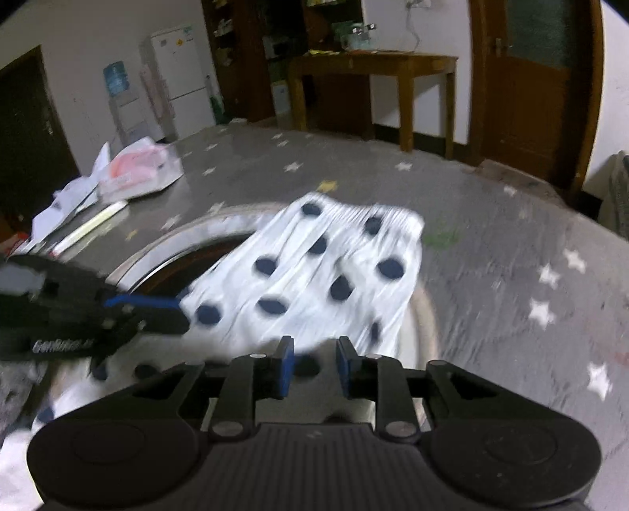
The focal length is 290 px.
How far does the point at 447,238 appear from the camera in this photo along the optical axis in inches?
9.55

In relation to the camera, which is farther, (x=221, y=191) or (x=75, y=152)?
(x=75, y=152)

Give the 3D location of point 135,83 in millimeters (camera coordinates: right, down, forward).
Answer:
(-1986, -1961, 2403)

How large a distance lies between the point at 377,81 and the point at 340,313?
2258 mm

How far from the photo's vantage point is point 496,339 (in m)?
0.160

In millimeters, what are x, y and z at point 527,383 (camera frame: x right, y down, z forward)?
(132, 76, 133)

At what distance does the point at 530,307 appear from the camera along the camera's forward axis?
0.567ft

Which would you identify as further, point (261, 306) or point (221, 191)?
point (221, 191)

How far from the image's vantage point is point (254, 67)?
9.155 feet

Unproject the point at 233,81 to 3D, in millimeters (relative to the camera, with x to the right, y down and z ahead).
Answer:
(-971, -2121, 3015)

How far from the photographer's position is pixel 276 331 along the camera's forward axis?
18.8cm

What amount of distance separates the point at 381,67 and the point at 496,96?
1061 millimetres

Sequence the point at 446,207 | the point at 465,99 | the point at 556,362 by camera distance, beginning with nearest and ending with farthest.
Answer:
the point at 556,362
the point at 446,207
the point at 465,99

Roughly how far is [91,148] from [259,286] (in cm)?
351.3

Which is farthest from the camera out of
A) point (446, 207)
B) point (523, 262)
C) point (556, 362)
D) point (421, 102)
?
point (421, 102)

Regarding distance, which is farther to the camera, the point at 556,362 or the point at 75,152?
the point at 75,152

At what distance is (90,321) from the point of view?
4.75 inches

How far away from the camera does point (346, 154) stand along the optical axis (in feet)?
1.335

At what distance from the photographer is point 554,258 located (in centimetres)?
20.4

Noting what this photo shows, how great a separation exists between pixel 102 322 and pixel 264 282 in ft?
0.410

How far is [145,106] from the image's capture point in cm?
260.7

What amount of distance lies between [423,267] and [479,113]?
192.6 cm

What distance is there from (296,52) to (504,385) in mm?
3911
